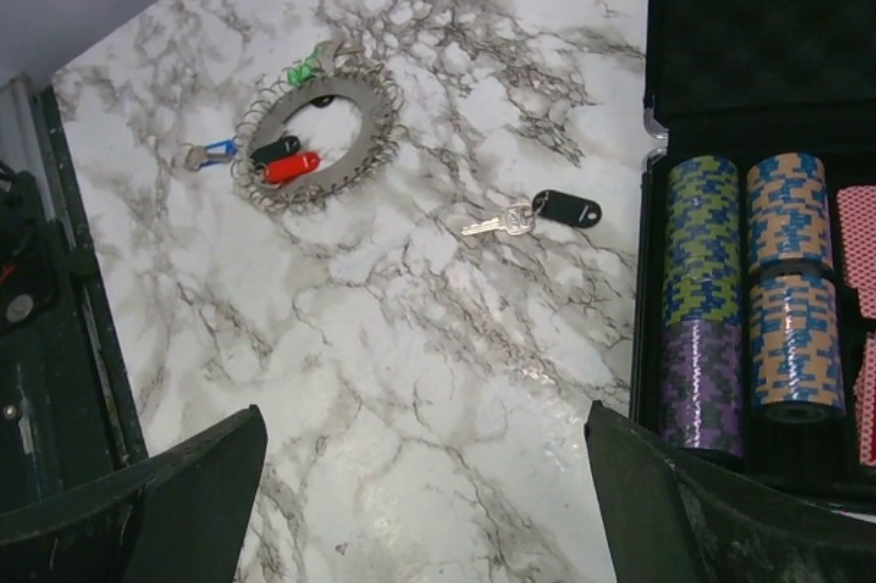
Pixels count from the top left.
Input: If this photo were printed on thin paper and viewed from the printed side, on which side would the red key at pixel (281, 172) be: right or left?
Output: Left.
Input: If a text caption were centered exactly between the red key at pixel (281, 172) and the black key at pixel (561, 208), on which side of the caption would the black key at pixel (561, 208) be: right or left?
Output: Right.
